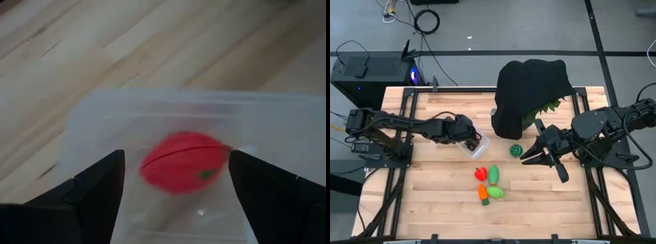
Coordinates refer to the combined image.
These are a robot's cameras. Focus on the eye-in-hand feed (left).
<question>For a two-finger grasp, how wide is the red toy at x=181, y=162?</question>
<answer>About 5.4 cm across.</answer>
